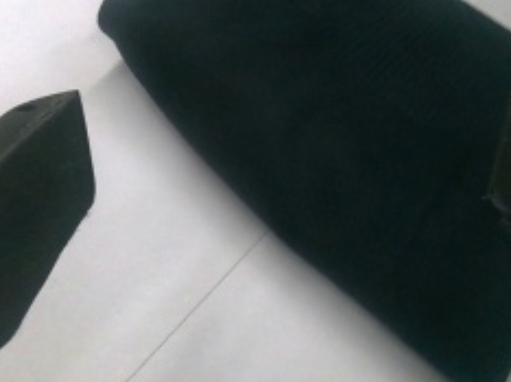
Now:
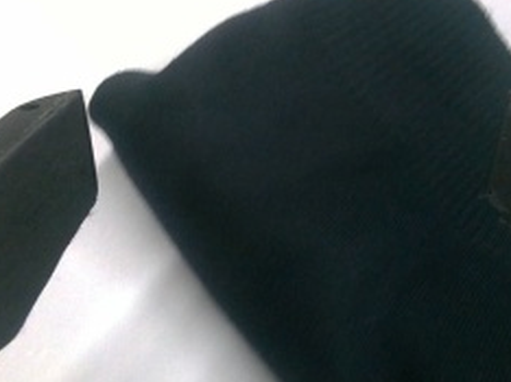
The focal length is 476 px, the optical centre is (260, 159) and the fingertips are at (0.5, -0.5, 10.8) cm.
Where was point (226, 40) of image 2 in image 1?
out of view
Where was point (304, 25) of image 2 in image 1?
out of view
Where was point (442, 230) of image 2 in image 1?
[358, 87]
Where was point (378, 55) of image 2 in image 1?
out of view
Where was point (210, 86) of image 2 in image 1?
out of view
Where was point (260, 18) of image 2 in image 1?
out of view
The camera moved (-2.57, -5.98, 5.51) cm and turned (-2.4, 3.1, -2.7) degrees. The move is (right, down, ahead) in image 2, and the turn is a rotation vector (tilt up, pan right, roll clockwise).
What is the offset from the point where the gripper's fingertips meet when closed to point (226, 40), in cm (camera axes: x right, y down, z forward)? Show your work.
In image 1: out of view, so can't triangulate
Depth by eye ≈ 16.1 cm
Right of the camera = (x - centre x) * depth / focal length = (226 - 260) * 16.1 / 476 = -1.2 cm
Down from the camera = (y - centre y) * depth / focal length = (40 - 159) * 16.1 / 476 = -4.0 cm
Offset = (right, down, depth) - fingertips = (-1.2, -4.0, 16.1) - (0.5, -0.5, 10.8) = (-1.7, -3.5, 5.3) cm
Would closing now pinch that exact spot? no
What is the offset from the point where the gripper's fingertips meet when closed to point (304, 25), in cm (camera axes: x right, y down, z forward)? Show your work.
In image 1: out of view, so can't triangulate
Depth by eye ≈ 16.6 cm
Right of the camera = (x - centre x) * depth / focal length = (304 - 260) * 16.6 / 476 = 1.5 cm
Down from the camera = (y - centre y) * depth / focal length = (25 - 159) * 16.6 / 476 = -4.7 cm
Offset = (right, down, depth) - fingertips = (1.5, -4.7, 16.6) - (0.5, -0.5, 10.8) = (1.0, -4.2, 5.8) cm
Would closing now pinch that exact spot? no
